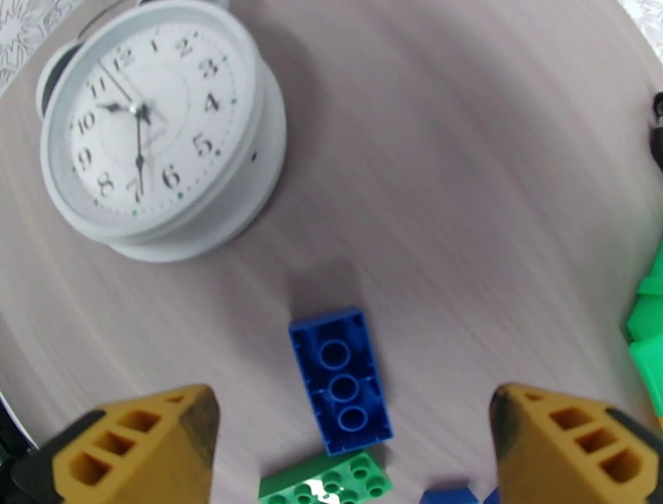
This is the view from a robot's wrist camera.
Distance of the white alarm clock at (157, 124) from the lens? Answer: approx. 4.3 in
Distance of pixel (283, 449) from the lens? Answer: approx. 6.0 in
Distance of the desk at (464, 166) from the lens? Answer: approx. 6.8 in
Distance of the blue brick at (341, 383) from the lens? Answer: approx. 5.6 in
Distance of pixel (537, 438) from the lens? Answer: approx. 2.5 in
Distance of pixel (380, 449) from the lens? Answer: approx. 6.3 in
